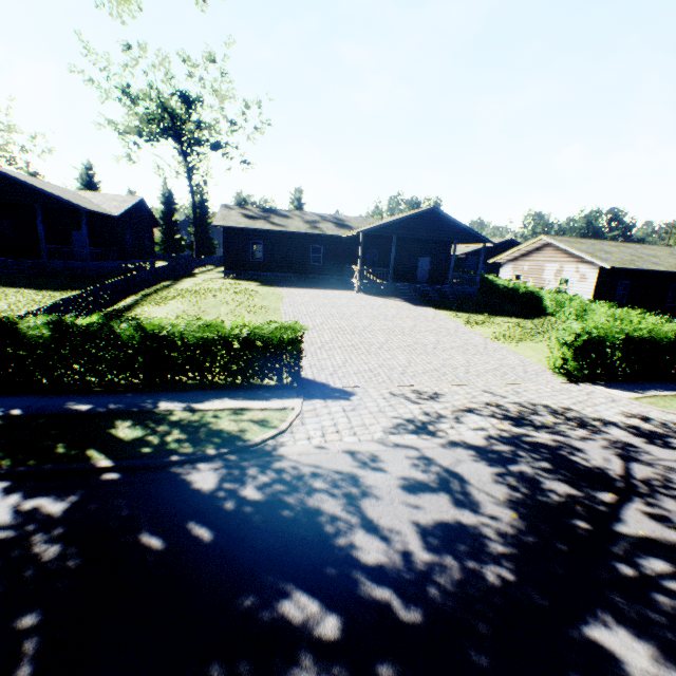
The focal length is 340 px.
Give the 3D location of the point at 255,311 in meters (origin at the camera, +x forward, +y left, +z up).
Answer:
(17.84, 4.38, 1.42)

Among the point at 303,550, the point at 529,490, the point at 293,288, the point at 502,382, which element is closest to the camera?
the point at 303,550

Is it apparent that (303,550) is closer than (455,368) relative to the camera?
Yes

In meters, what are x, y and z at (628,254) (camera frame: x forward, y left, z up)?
(26.30, -22.64, 6.53)

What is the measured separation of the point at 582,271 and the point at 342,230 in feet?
60.9

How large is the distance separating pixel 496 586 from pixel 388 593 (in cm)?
138

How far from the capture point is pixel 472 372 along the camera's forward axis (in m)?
12.4

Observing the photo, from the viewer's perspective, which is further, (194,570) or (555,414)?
(555,414)

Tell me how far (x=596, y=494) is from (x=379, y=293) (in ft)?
69.8

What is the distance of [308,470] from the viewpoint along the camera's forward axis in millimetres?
6199

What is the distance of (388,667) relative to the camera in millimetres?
3281

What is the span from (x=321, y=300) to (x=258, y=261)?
30.0ft

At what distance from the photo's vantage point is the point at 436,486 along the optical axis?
19.7ft

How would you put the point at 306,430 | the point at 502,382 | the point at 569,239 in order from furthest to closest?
the point at 569,239 > the point at 502,382 > the point at 306,430

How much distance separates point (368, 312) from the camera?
786 inches

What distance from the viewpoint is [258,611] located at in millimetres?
3713

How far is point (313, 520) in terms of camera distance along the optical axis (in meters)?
5.04

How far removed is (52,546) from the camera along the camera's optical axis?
14.3 feet

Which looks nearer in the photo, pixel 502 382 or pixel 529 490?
pixel 529 490

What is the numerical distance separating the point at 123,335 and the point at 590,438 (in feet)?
38.9

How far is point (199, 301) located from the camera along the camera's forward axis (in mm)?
18062

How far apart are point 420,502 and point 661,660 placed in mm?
2940

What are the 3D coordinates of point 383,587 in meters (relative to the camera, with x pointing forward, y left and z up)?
(4.07, -0.55, -3.01)
